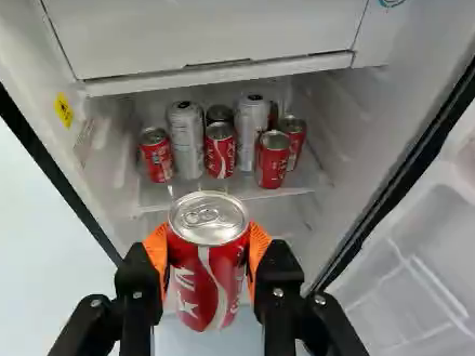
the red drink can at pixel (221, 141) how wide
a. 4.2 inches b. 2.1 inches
b. 2.1 inches
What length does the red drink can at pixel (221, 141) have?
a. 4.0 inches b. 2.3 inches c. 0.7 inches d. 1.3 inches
a. 4.0 inches
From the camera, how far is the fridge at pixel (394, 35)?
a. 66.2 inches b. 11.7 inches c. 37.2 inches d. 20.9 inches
b. 11.7 inches
